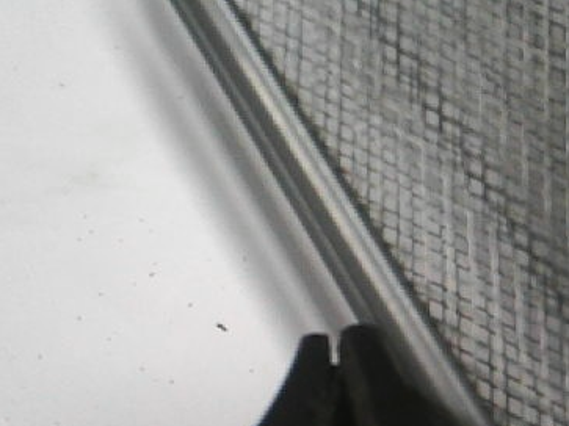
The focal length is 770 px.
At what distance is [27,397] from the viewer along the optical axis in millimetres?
195

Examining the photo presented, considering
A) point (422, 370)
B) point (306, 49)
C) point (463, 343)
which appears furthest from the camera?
point (306, 49)

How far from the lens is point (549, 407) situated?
190mm

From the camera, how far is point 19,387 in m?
0.20

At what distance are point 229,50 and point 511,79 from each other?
84 millimetres

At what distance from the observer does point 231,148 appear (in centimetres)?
21.1

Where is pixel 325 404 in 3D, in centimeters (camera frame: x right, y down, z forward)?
(0.5, 2.2, 9.0)

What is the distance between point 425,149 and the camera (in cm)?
20.7

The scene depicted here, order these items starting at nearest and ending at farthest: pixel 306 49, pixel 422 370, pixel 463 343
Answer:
pixel 422 370 < pixel 463 343 < pixel 306 49

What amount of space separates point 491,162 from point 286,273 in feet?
0.21

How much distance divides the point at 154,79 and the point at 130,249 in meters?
0.05

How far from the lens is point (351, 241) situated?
17.5 cm

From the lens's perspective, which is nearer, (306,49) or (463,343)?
(463,343)

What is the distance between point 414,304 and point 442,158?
4.5cm

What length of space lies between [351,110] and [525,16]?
59mm

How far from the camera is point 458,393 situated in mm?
170

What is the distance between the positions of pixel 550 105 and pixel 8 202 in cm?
14.8

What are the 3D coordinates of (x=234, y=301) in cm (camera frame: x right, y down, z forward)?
(-1.3, 2.3, 20.1)

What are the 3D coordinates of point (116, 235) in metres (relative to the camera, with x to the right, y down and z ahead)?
(-0.043, 0.006, 0.204)

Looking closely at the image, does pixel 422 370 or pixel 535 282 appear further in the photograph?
pixel 535 282

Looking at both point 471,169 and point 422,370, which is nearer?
point 422,370

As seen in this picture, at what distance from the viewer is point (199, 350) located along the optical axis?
7.79 inches

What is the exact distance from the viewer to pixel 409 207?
20.3 cm
